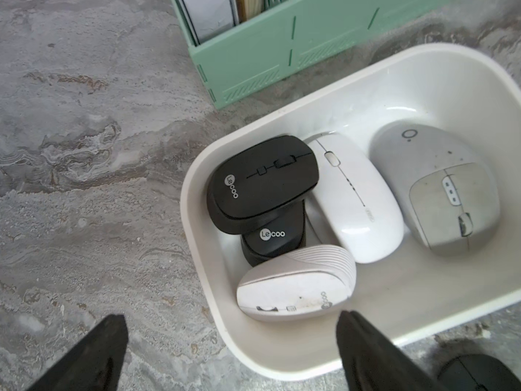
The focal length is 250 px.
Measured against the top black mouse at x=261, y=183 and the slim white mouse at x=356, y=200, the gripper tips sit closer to the top black mouse.
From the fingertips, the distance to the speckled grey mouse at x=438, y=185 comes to 18 cm.
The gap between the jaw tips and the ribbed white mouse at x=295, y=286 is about 10 cm.
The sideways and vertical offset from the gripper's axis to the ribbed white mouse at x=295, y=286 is 5 cm right and 6 cm down.
